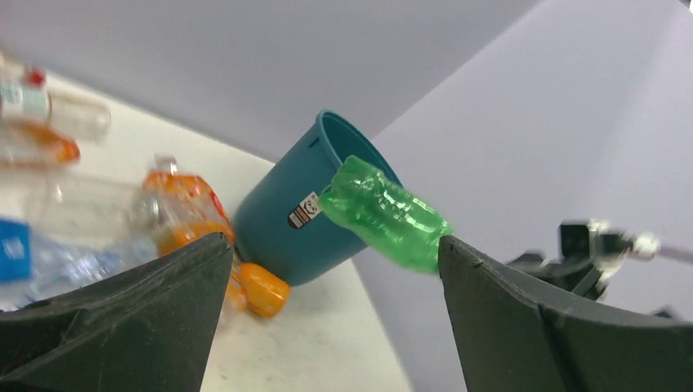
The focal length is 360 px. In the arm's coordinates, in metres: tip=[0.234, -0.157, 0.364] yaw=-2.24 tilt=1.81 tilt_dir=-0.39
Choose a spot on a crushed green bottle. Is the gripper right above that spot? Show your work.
Crushed green bottle: at (364, 202)
Going straight down, the gripper lands: below the image
Error right in the image ≈ 0.055 m
Error up in the image ≈ 0.126 m
Image right, in the arm's axes = (cos(yaw), sin(yaw)) = (cos(-2.24), sin(-2.24)) = (-0.620, -0.784)
Image up, in the arm's axes = (-sin(yaw), cos(yaw)) = (0.784, -0.620)
Move = error right × image right + error up × image up = 0.055 × (-0.620, -0.784) + 0.126 × (0.784, -0.620) = (0.065, -0.121) m
New position = tip + move = (0.234, -0.157) + (0.065, -0.121) = (0.299, -0.278) m
Length of the move = √(0.065² + (-0.121)²) = 0.137 m
Lined up (within 0.02 m)? 0.137 ≥ 0.02, so no
